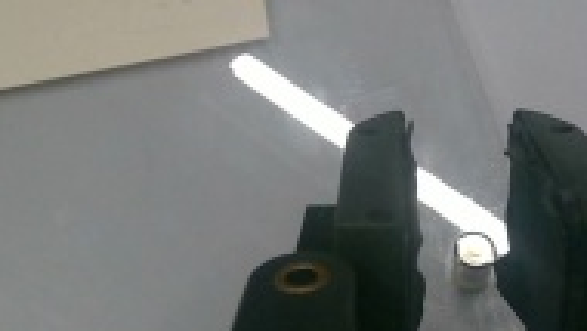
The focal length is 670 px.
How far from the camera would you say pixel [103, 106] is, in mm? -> Approximately 179 mm.
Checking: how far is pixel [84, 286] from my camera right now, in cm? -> Pixel [84, 286] sits about 15.4 cm away.
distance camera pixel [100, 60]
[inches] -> About 7.4 in.
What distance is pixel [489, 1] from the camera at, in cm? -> That's 17.7 cm.
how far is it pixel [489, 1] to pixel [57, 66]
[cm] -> Roughly 11.8 cm.
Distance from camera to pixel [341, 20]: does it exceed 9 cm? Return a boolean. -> true
